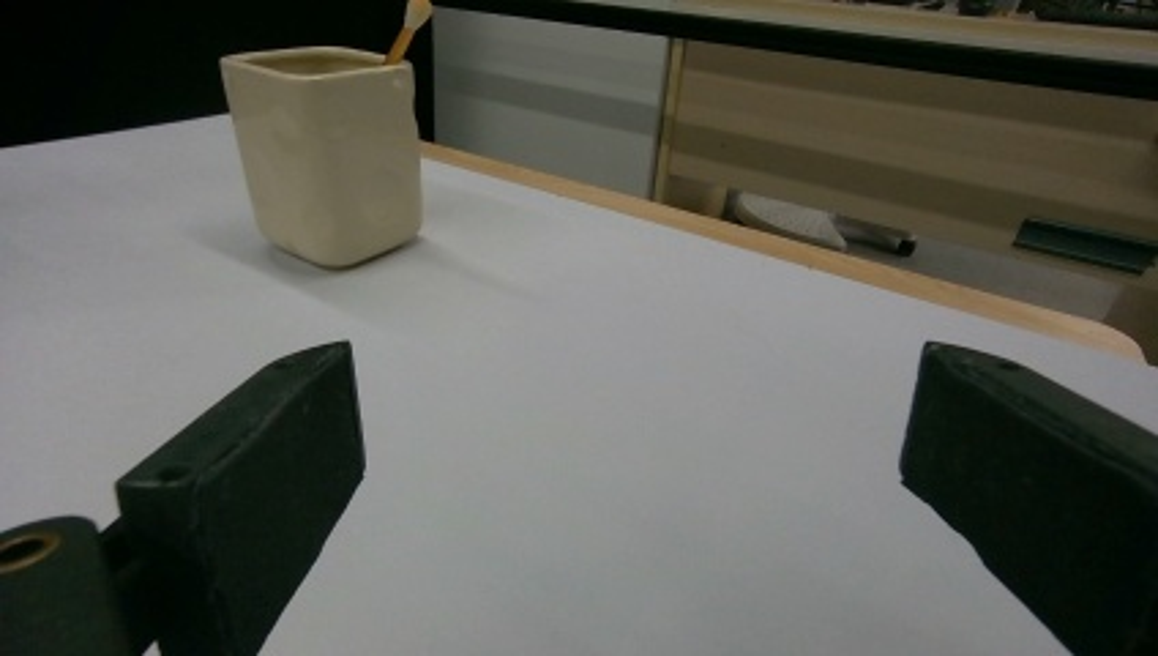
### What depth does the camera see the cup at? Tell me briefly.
29.1 centimeters or so.

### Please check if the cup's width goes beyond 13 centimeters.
no

